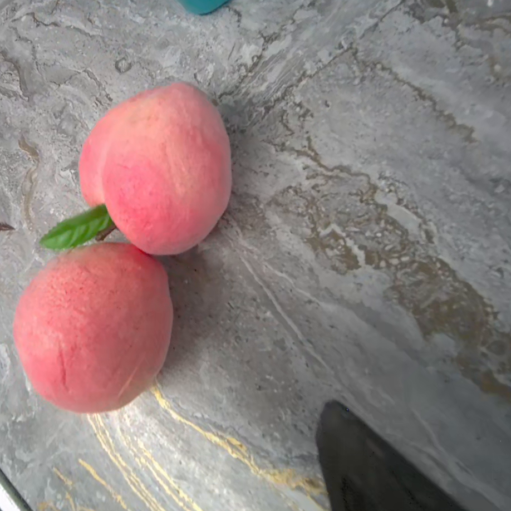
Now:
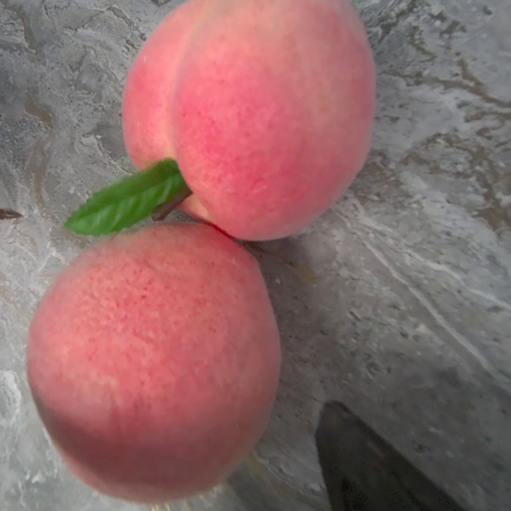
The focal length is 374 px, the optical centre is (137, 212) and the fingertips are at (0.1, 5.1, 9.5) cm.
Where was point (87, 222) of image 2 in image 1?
[54, 240]
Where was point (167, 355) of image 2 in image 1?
[90, 320]
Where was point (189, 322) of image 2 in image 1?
[105, 303]
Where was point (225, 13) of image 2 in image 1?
[132, 124]
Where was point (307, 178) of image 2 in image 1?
[176, 222]
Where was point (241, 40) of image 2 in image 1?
[136, 144]
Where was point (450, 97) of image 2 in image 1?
[299, 161]
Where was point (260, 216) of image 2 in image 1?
[153, 242]
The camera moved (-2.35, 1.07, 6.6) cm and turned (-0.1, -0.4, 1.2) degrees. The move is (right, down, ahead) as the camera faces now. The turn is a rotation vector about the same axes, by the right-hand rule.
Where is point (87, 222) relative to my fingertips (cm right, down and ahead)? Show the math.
Same point in image 1: (54, 240)
Lens distortion: small
With the camera's turn undone = (54, 240) rotated by (0.1, 0.4, -1.2) degrees = (57, 241)
Shift in x = 57 − 87 = -30 px
Pixels from centre = 57 − 137 = -80 px
Depth = (focal length × move right − pixels from centre × move ahead) / shift = (374 × (-2.35) − (-80) × 6.6) / (-30) = (-878.9 − (-528)) / (-30) = -350.9 / (-30) = 11.7 cm
Right of the camera = (x − centre x) × depth / focal length = (87 − 137) × 11.7 / 374 = -1.6 cm
Down from the camera = (y − centre y) × depth / focal length = (222 − 212) × 11.7 / 374 = 0.3 cm
Offset = (right, down, depth) − fingertips = (-1.6, 0.3, 11.7) − (0.1, 5.1, 9.5) = (-1.7, -4.8, 2.2) cm
Is that point where the fingertips would close? no
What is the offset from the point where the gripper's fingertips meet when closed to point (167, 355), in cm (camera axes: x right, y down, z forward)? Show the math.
Same point in image 1: (90, 320)
Lens distortion: small
With the camera's turn undone = (90, 320) rotated by (0.1, 0.4, -1.2) degrees = (95, 320)
Shift in x = 95 − 167 = -72 px
Pixels from centre = 95 − 137 = -42 px
Depth = (focal length × move right − pixels from centre × move ahead) / shift = (374 × (-2.35) − (-42) × 6.6) / (-72) = (-878.9 − (-277.2)) / (-72) = -601.7 / (-72) = 8.4 cm
Right of the camera ≈ 0.7 cm
Down from the camera ≈ 3.0 cm
Offset = (right, down, depth) − fingertips = (0.7, 3.0, 8.4) − (0.1, 5.1, 9.5) = (0.6, -2.1, -1.1) cm
Is that point where the fingertips would close? no
